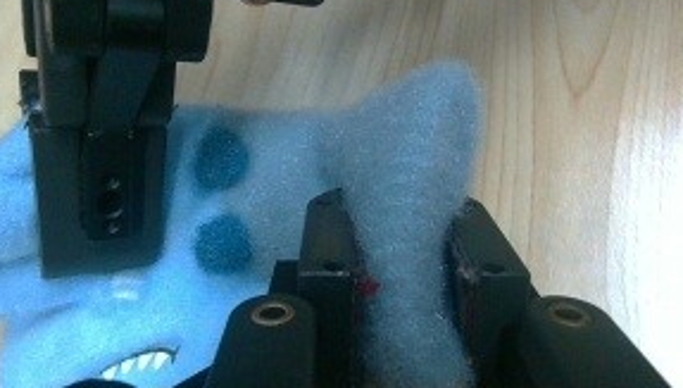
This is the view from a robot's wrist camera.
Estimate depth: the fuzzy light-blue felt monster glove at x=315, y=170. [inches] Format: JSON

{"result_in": 4.0}

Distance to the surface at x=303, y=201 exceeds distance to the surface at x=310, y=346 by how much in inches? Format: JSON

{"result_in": 1.3}

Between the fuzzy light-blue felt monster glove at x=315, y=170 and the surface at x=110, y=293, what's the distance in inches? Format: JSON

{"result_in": 1.8}

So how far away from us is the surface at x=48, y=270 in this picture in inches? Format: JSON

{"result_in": 4.1}

